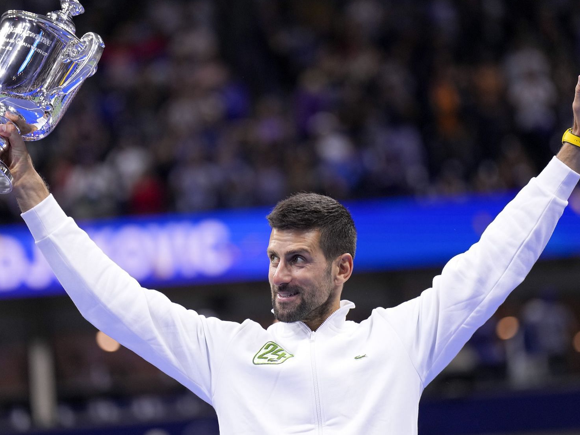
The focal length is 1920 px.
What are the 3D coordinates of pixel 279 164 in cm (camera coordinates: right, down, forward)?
(-12, -60, 2190)

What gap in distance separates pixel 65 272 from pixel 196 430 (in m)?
12.9

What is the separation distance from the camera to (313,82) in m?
24.1

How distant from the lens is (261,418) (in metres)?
5.26

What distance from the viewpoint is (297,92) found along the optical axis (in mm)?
24135

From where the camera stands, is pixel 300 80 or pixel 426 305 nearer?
pixel 426 305

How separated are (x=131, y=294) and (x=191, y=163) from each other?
16351mm

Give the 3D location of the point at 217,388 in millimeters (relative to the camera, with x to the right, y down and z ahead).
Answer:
(-206, 488, 5475)

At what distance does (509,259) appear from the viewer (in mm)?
5424

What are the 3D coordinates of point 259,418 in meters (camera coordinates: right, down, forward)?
(-0.08, 0.55, 5.26)

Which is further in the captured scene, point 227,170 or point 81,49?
point 227,170

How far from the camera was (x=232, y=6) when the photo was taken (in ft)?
86.9

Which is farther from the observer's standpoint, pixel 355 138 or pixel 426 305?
pixel 355 138

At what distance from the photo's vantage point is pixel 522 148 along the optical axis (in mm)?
21770

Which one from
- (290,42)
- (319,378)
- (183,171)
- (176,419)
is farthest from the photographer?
(290,42)

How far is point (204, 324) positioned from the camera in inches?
221

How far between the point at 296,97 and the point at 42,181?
61.3 feet

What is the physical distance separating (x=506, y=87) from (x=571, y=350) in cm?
380

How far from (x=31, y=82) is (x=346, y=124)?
17.1m

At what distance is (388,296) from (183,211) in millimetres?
3261

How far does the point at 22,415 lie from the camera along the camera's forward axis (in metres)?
22.3

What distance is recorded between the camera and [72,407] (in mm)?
22298

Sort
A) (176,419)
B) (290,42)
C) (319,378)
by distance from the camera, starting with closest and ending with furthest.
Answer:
1. (319,378)
2. (176,419)
3. (290,42)
